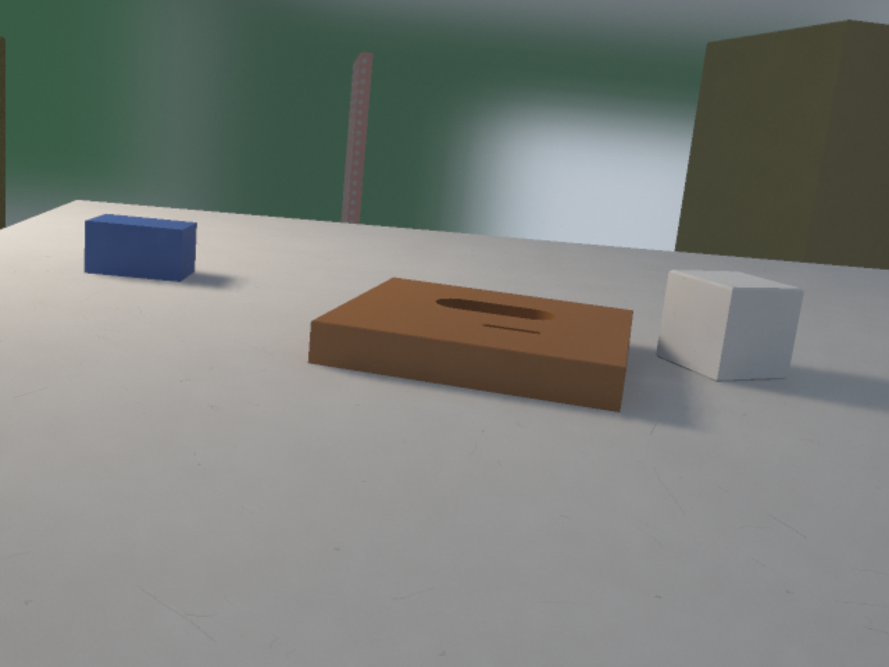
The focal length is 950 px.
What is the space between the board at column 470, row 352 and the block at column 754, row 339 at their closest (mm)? 14 millimeters
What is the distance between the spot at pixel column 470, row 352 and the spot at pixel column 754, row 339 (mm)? 143 millimeters
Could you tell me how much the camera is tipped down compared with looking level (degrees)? 13°
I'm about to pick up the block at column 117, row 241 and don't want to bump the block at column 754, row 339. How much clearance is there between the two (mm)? 260 millimeters
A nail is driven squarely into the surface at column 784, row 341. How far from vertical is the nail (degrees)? 90°
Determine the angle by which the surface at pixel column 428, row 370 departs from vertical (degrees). 0°
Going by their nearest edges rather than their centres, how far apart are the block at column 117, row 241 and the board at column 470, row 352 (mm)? 119 millimeters
